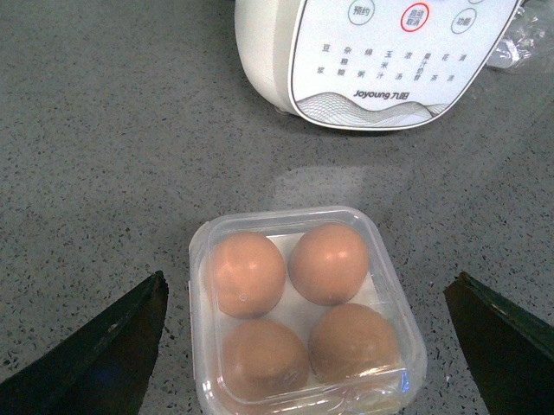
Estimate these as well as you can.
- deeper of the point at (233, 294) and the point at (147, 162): point at (147, 162)
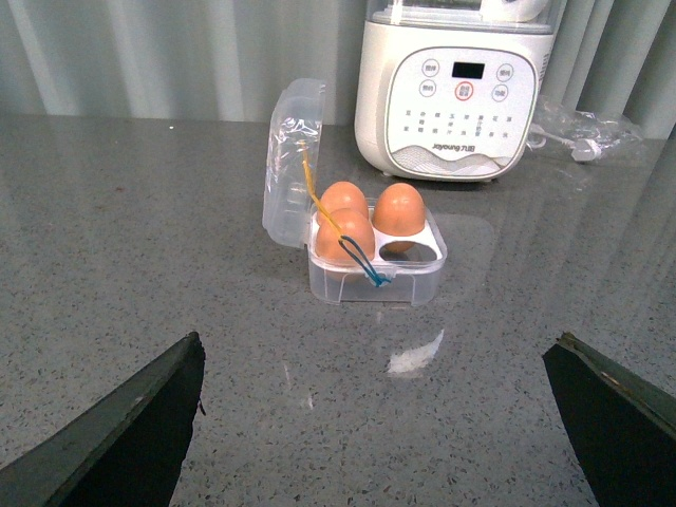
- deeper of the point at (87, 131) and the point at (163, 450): point at (87, 131)
